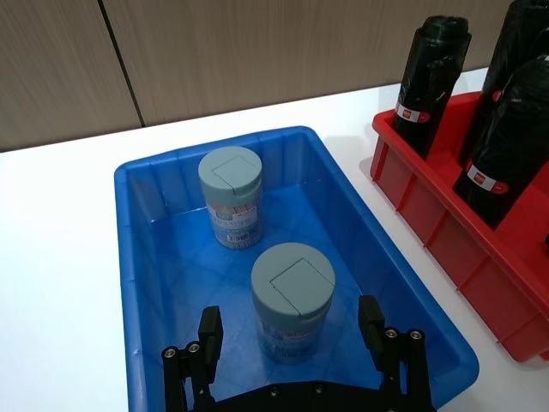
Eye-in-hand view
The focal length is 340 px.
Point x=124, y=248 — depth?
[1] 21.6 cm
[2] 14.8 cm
1
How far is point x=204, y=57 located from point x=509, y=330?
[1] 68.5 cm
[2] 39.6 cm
2
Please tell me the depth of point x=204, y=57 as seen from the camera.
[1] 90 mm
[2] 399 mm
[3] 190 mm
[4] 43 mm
2
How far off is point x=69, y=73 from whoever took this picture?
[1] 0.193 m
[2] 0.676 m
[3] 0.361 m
3
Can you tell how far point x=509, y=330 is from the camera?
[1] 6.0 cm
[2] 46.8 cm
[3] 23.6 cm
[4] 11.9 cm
3
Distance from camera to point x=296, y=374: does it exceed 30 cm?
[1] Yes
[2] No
2
